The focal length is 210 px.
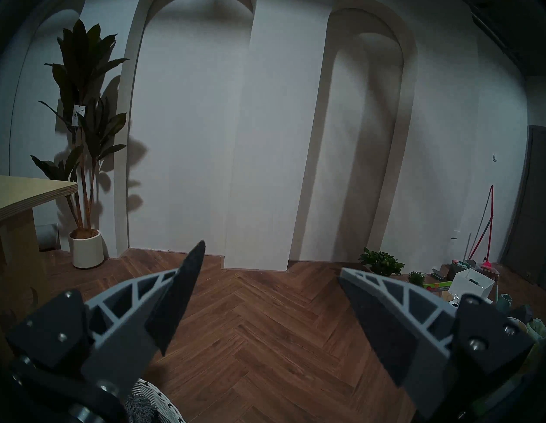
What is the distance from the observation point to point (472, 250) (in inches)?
90.82

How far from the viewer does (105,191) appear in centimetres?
130.7

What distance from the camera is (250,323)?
3.492 feet

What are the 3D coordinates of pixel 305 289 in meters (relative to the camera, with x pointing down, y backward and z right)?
(0.543, -1.451, 0.223)

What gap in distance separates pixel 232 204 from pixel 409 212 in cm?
147.5

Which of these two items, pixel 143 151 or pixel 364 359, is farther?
pixel 143 151

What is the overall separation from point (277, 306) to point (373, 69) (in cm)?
193.4

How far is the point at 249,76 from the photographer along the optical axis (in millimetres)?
1275

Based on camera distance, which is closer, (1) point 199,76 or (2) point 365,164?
(1) point 199,76

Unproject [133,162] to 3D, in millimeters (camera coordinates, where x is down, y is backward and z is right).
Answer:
(-364, -1470, -1041)

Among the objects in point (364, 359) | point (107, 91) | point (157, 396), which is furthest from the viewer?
point (107, 91)

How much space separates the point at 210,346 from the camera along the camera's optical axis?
0.887m

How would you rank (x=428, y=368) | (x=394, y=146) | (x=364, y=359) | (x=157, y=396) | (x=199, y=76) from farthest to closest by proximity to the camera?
(x=394, y=146)
(x=199, y=76)
(x=364, y=359)
(x=157, y=396)
(x=428, y=368)

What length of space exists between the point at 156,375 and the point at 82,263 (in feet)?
3.193

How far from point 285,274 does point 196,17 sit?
2018 mm

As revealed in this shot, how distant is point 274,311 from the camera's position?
1192mm

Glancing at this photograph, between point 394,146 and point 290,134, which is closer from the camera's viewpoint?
point 290,134

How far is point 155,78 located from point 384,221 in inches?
82.79

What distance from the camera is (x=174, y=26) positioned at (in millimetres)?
1258

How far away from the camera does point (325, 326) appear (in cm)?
112.5

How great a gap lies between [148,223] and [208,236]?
1.577 feet

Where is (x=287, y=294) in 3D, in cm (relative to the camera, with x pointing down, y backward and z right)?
(54.5, -136.2, 9.4)

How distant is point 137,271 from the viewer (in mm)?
1316
